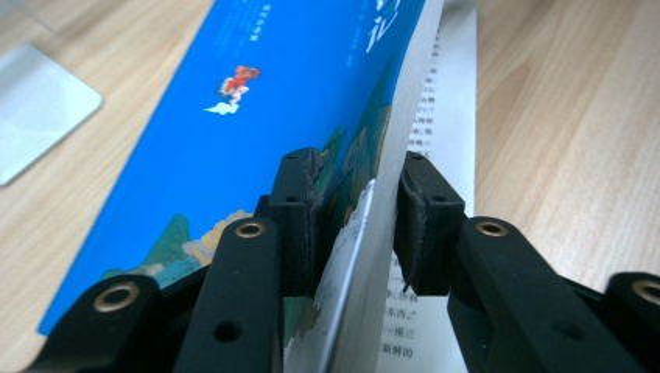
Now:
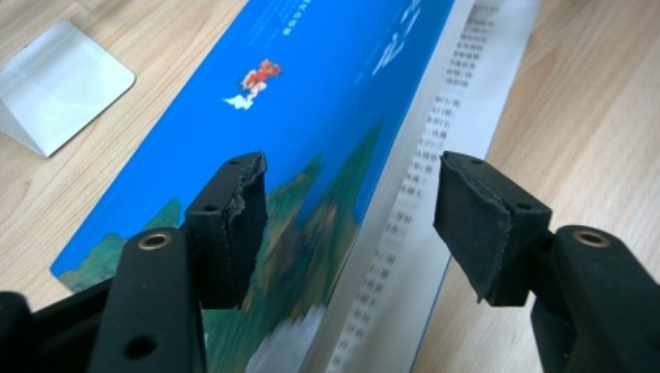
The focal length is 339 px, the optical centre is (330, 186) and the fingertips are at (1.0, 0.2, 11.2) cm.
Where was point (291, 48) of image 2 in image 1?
[264, 51]
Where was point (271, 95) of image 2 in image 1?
[255, 97]
